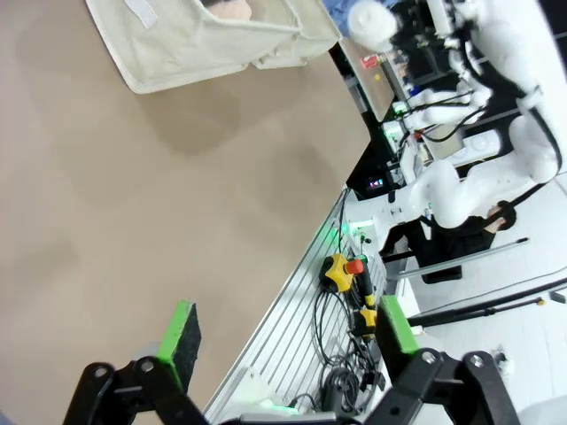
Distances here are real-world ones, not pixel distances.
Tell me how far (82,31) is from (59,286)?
288 millimetres

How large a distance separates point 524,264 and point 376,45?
2.868m

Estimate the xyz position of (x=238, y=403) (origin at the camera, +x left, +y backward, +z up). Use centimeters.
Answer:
(7.7, -48.6, -32.0)

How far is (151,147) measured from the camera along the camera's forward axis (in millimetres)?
336

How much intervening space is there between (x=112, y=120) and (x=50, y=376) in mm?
256

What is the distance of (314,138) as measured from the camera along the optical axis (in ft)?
2.293

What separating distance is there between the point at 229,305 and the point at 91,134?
0.245 meters

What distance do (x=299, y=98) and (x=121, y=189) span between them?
19.93 inches

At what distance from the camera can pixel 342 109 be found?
0.935 m

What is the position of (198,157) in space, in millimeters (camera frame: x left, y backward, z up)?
(108, -393, 76)

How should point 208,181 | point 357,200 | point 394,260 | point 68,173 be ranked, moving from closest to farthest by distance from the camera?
1. point 68,173
2. point 208,181
3. point 357,200
4. point 394,260

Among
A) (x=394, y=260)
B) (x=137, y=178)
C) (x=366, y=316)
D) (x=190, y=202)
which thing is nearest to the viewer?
(x=137, y=178)

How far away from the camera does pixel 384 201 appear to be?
102.0cm

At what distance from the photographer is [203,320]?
329 millimetres

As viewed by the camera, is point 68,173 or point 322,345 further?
point 322,345

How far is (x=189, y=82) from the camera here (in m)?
0.408

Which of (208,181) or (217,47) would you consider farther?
(208,181)

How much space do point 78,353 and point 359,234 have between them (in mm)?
939

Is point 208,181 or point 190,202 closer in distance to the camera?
point 190,202

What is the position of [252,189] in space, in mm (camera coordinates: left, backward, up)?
(44, -466, 42)

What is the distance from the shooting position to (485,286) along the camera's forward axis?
8.146 ft

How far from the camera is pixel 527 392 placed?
149.1cm

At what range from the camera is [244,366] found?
1.747 feet
